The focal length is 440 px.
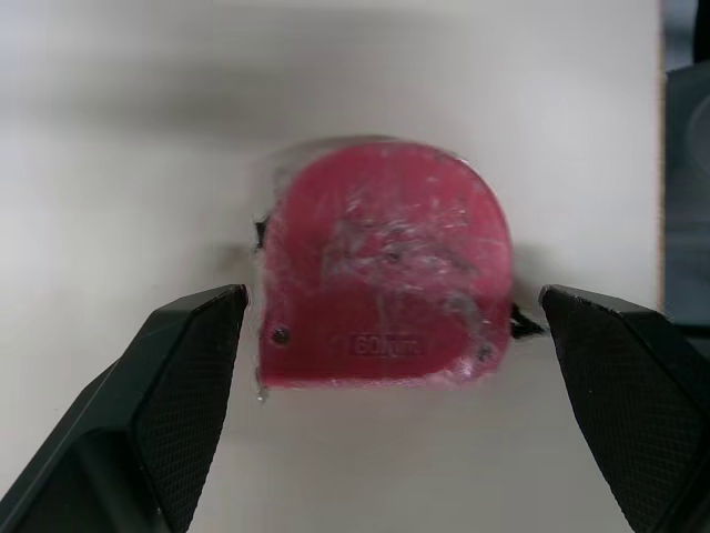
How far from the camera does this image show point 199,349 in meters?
0.07

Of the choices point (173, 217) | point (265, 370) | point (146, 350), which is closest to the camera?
point (146, 350)

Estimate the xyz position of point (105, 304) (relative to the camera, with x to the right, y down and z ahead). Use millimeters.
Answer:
(-63, 10, 108)

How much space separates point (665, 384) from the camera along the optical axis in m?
0.06

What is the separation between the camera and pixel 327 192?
95 millimetres

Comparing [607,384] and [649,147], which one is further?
[649,147]

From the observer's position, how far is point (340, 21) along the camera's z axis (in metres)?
0.12

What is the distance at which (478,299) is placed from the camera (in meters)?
0.09

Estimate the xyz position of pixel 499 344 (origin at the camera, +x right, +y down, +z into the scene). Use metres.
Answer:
(0.031, 0.017, 0.094)

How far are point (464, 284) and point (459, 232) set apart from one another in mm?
12

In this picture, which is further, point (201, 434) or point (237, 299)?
point (237, 299)

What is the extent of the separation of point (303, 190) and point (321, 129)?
2.7 cm

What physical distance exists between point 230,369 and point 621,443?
2.94 inches

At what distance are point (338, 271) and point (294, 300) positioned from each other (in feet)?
0.04

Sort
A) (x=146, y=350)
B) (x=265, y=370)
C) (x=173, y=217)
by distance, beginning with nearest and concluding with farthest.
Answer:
(x=146, y=350) → (x=265, y=370) → (x=173, y=217)

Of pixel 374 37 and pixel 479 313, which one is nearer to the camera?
pixel 479 313

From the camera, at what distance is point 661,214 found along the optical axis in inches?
4.69

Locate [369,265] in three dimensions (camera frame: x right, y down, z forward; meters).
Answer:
(0.003, 0.000, 0.094)

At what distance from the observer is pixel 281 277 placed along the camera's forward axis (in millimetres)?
93

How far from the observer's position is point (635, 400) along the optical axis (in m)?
0.07

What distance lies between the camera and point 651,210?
4.67 inches

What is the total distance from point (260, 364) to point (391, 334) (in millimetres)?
28
